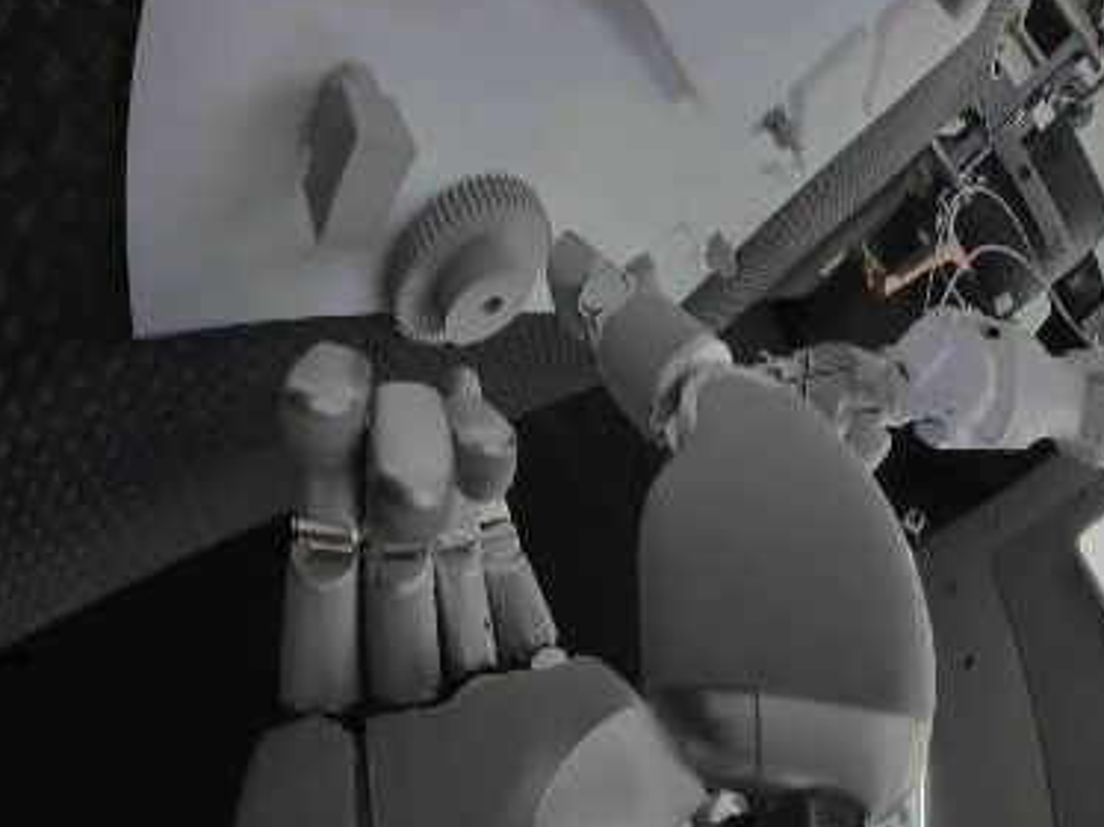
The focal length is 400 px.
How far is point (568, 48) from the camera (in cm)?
8.7
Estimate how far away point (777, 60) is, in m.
0.13
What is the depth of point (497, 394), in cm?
29.5
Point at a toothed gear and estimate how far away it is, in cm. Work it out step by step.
Position in the image: (461, 270)
Opposite edges: (401, 330), (537, 195)
Span in the image = sqrt((537 - 401)^2 + (330 - 195)^2) = 192 px
Physical span: about 5.7 cm
Distance = focal length * physical span / span in the image = 400 * 5.7 / 192 = 11.9 cm
